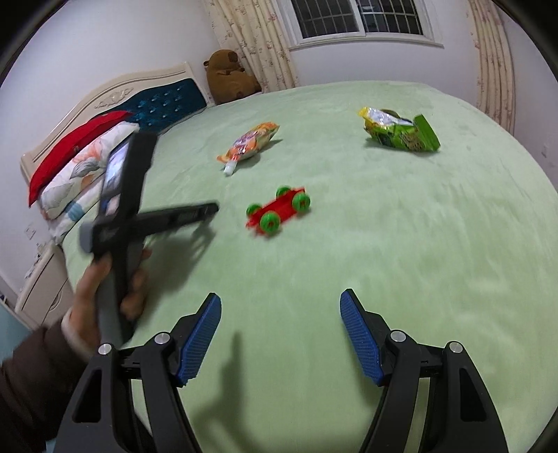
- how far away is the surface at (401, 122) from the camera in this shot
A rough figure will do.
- Roughly 26 centimeters
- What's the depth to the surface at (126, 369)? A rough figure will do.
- Roughly 6 centimeters
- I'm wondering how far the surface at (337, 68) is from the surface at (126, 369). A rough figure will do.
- Roughly 234 centimeters
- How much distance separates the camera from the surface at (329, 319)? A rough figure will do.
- Roughly 13 centimeters
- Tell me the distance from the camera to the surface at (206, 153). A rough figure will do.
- Roughly 52 centimeters
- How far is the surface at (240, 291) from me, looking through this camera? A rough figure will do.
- Roughly 17 centimeters
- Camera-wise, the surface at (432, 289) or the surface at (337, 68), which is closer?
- The surface at (432, 289)
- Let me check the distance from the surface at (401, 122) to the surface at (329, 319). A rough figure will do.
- Roughly 30 centimeters
